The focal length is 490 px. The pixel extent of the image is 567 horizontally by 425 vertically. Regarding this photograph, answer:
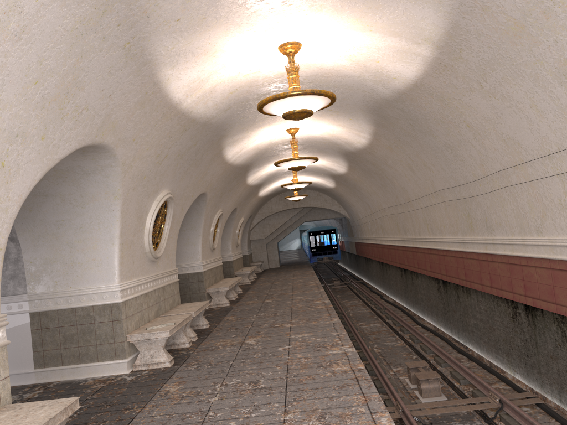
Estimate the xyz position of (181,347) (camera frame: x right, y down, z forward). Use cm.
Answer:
(-166, 221, 805)

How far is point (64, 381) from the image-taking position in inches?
264

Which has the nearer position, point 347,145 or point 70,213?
point 70,213

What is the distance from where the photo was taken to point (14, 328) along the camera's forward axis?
22.3 feet

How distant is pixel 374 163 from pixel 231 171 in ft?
12.0

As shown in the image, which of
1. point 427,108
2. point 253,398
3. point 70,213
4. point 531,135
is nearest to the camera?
point 253,398

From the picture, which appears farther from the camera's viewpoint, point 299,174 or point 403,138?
point 299,174

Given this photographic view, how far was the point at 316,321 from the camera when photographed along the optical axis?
9024 mm

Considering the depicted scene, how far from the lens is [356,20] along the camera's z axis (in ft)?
18.1

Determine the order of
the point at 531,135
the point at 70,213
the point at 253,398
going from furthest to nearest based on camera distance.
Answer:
the point at 70,213
the point at 531,135
the point at 253,398

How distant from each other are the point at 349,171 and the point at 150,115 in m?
10.3

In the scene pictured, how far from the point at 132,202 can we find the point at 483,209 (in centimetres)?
541

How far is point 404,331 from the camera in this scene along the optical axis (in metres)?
11.7

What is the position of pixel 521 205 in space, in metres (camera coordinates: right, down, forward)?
(3.16, -0.09, 6.52)

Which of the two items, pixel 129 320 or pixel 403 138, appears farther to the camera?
pixel 403 138

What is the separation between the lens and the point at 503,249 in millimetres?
7357

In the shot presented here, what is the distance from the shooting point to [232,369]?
6295 millimetres

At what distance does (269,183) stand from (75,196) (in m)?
13.0

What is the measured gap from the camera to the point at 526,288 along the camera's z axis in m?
6.76

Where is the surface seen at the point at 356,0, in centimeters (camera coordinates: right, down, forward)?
(75, -219, 506)

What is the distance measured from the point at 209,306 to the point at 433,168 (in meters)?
6.83

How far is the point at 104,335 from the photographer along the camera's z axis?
6.77 meters

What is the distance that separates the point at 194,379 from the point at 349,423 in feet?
8.35
